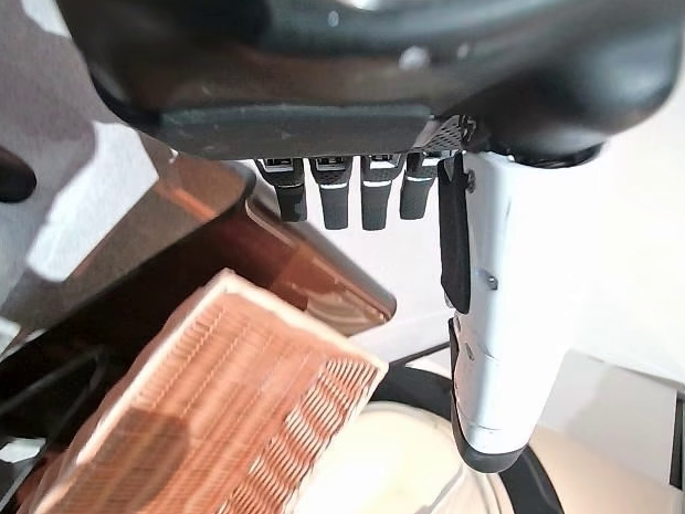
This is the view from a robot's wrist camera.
Q1. Is the point at column 660, row 380 further back in the scene than the point at column 185, row 467?
(A) Yes
(B) No
A1. (A) Yes

Q2. Order the point at column 3, row 325 and the basket @ column 210, row 422 by distance to the camera: which is closest?
(A) the basket @ column 210, row 422
(B) the point at column 3, row 325
A2. (A) the basket @ column 210, row 422

Q3. ok so the point at column 359, row 439 and the point at column 652, row 297, which one is further away from the camera in this shot
(A) the point at column 652, row 297
(B) the point at column 359, row 439
A3. (A) the point at column 652, row 297

Q4. What's the straight distance from the basket @ column 210, row 422 over to the point at column 652, row 297?
(A) 52.6 inches
(B) 95.7 inches
A4. (A) 52.6 inches

Q5. Find the distance between the point at column 119, row 142 and the camera.
(A) 21.7 inches
(B) 40.3 inches
A5. (A) 21.7 inches

